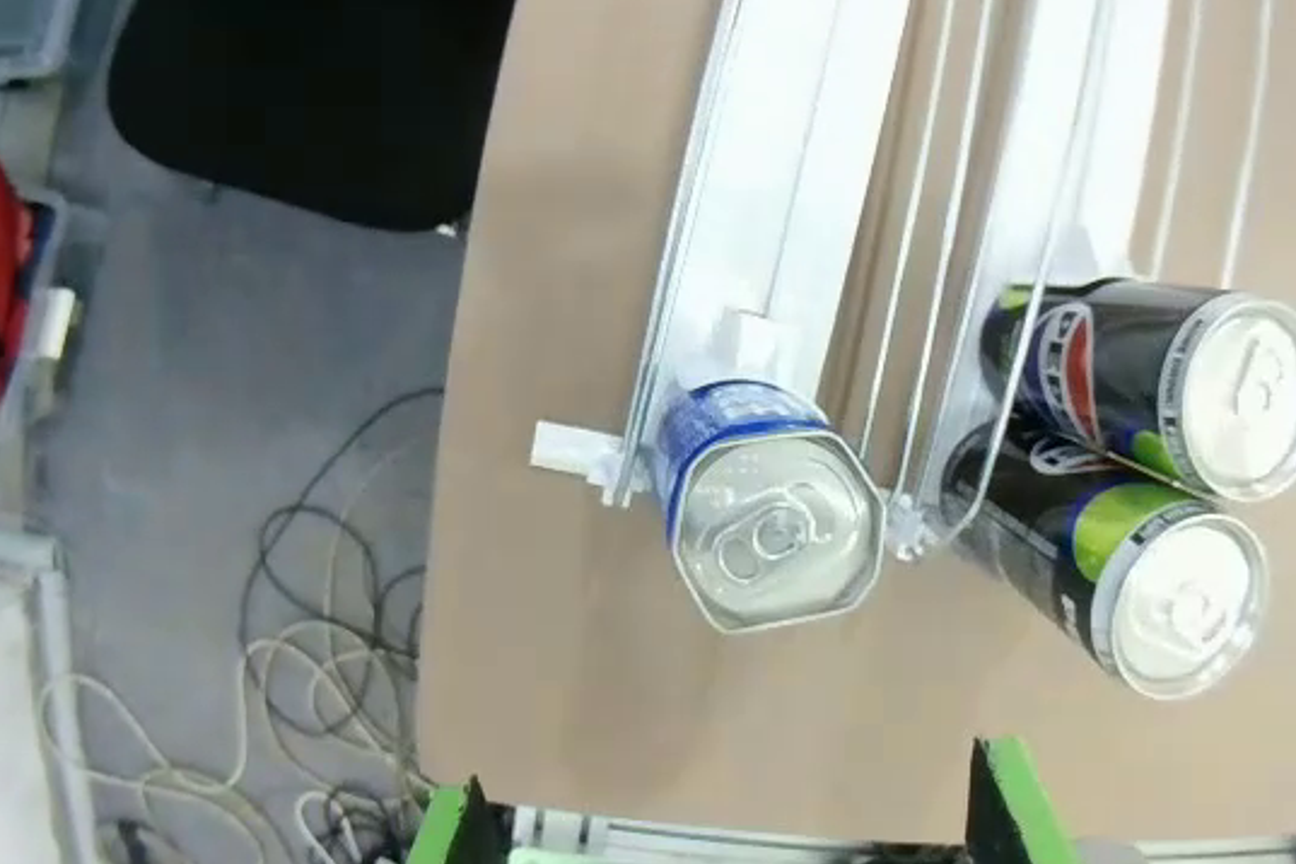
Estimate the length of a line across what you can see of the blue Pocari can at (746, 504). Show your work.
Real size ~ 4.7 cm
Opposite edges: (666, 523), (866, 477)
Apparent size = sqrt((866 - 666)**2 + (523 - 477)**2) = 205 px
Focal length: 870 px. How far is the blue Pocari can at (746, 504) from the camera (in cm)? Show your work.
Distance = focal length * real size / apparent size = 870 * 4.7 / 205 = 19.9 cm
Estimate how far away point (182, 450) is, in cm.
118.2
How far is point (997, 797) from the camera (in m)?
0.124
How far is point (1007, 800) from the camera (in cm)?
11.9
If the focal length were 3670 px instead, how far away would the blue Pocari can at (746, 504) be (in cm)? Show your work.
Distance = focal length * real size / apparent size = 3670 * 4.7 / 205 = 84.1 cm
